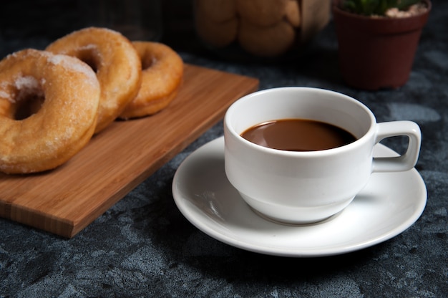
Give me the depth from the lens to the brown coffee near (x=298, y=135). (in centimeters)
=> Approximately 50.6 centimeters.
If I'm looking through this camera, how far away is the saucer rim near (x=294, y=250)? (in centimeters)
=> Approximately 44.9 centimeters.
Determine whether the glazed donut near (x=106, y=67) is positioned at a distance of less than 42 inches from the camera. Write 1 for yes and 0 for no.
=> 1
